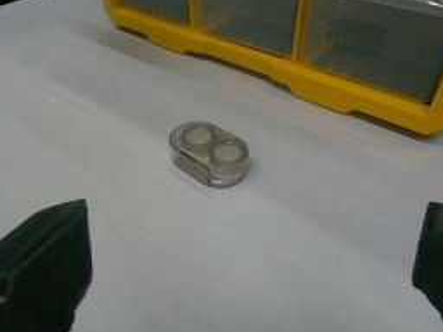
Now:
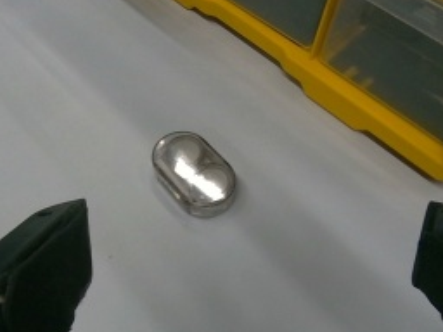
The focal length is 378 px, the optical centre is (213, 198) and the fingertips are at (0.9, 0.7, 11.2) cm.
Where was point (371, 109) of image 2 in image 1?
[354, 89]
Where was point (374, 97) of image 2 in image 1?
[355, 80]
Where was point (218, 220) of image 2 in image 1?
[237, 188]
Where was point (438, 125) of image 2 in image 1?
[412, 86]
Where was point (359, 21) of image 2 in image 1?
[326, 37]
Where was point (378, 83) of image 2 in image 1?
[354, 68]
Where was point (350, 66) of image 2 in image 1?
[328, 66]
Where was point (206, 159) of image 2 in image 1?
[219, 138]
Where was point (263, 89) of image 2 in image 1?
[257, 96]
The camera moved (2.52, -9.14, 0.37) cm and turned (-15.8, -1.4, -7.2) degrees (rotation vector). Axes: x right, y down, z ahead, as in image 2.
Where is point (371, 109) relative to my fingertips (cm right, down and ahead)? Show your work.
Same point in image 1: (354, 89)
Lens distortion: small
Corrected for the turn = (354, 89) rotated by (15.8, 1.4, 7.2) degrees = (404, -16)
Disparity in y = -16 - 109 = -125 px
Pixels from centre = -16 - 198 = -214 px
Depth = (focal length * move down - pixels from centre * move ahead) / disparity = (378 * (-9.14) - (-214) * 0.37) / (-125) = (-3454.92 - (-79.18)) / (-125) = -3375.74 / (-125) = 27.0 cm
Right of the camera = (x - centre x) * depth / focal length = (371 - 213) * 27.0 / 378 = 11.3 cm
Down from the camera = (y - centre y) * depth / focal length = (109 - 198) * 27.0 / 378 = -6.4 cm
Offset = (right, down, depth) - fingertips = (11.3, -6.4, 27.0) - (0.9, 0.7, 11.2) = (10.4, -7.1, 15.8) cm
Between the fingers? no
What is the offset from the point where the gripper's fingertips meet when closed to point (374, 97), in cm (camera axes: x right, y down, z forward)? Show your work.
Same point in image 1: (355, 80)
Lens distortion: small
Corrected for the turn = (355, 80) rotated by (15.8, 1.4, 7.2) degrees = (408, -27)
Disparity in y = -27 - 97 = -124 px
Pixels from centre = -27 - 198 = -225 px
Depth = (focal length * move down - pixels from centre * move ahead) / disparity = (378 * (-9.14) - (-225) * 0.37) / (-124) = (-3454.92 - (-83.25)) / (-124) = -3371.67 / (-124) = 27.2 cm
Right of the camera = (x - centre x) * depth / focal length = (374 - 213) * 27.2 / 378 = 11.6 cm
Down from the camera = (y - centre y) * depth / focal length = (97 - 198) * 27.2 / 378 = -7.3 cm
Offset = (right, down, depth) - fingertips = (11.6, -7.3, 27.2) - (0.9, 0.7, 11.2) = (10.7, -8.0, 16.0) cm
Between the fingers? no
